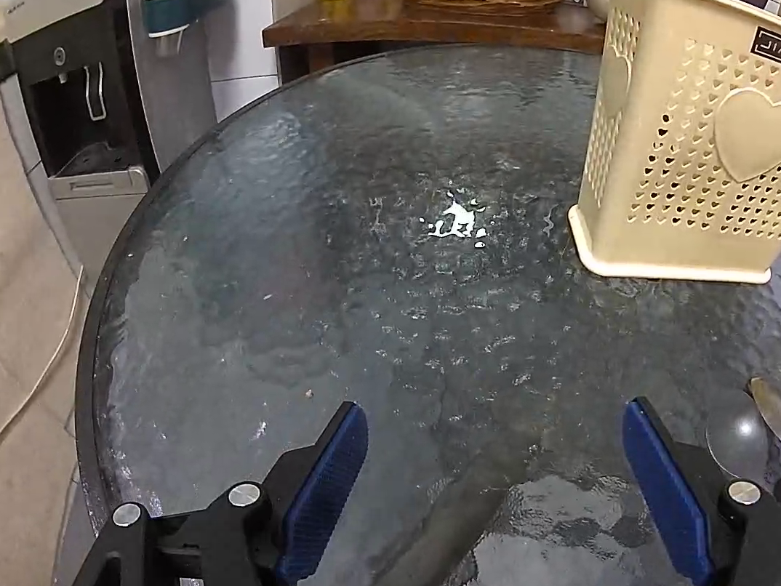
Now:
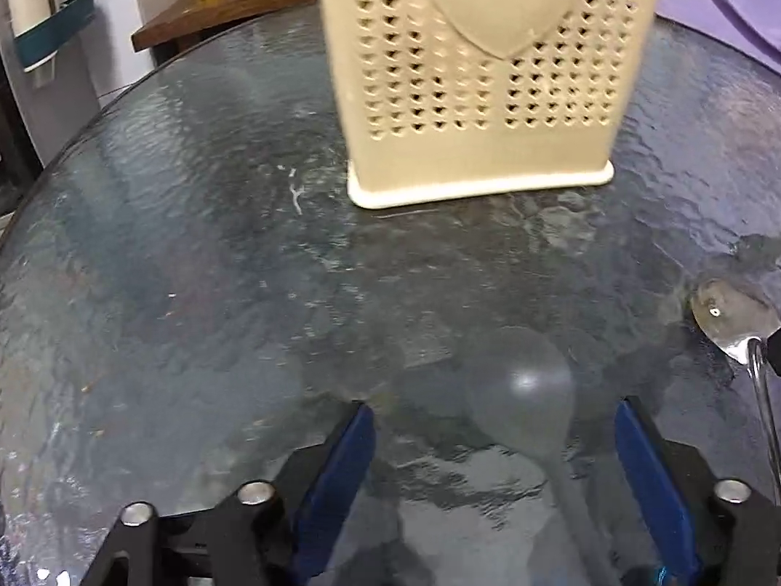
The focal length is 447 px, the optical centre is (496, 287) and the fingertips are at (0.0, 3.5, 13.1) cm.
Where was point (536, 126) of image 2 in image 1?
[737, 234]
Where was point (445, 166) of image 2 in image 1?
[665, 252]
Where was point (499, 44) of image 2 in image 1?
[740, 171]
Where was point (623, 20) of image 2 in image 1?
out of view
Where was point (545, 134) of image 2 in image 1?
[740, 241]
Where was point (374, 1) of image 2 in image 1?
[674, 117]
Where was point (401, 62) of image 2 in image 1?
[672, 168]
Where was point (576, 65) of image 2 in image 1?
[777, 194]
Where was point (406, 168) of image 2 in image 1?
[639, 248]
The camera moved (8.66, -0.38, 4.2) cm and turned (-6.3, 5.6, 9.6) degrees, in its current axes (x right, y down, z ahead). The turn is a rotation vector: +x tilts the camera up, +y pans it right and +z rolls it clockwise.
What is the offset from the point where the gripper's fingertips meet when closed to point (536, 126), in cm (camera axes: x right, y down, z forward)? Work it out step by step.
In image 1: (737, 234)
Lens distortion: too large to triangulate
Estimated depth: about 18.8 cm
Right of the camera: about 1.8 cm
Down from the camera: about -7.1 cm
Offset = (right, down, depth) - fingertips = (1.8, -7.1, 18.8) - (0.0, 3.5, 13.1) = (1.8, -10.6, 5.7) cm
Between the fingers? no
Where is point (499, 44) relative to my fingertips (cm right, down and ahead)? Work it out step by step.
In image 1: (740, 171)
Lens distortion: too large to triangulate
Estimated depth: about 15.1 cm
Right of the camera: about 0.1 cm
Down from the camera: about -9.2 cm
Offset = (right, down, depth) - fingertips = (0.1, -9.2, 15.1) - (0.0, 3.5, 13.1) = (0.1, -12.7, 2.0) cm
Between the fingers? no
